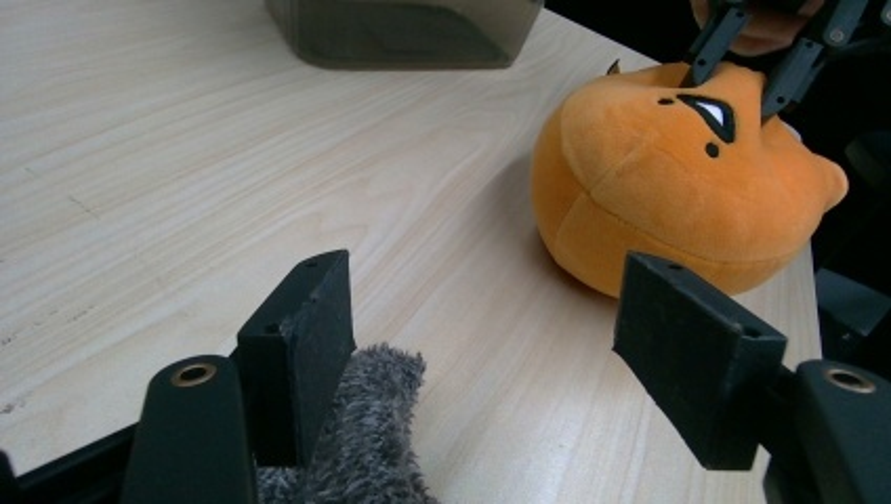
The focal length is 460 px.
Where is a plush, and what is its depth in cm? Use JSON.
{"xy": [675, 179], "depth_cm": 17.8}
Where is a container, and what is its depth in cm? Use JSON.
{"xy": [345, 34], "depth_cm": 30.7}
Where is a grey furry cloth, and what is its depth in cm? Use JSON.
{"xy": [362, 469], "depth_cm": 11.2}
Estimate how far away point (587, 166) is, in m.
0.188
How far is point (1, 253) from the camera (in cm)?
17.0
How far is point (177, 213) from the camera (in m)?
0.203
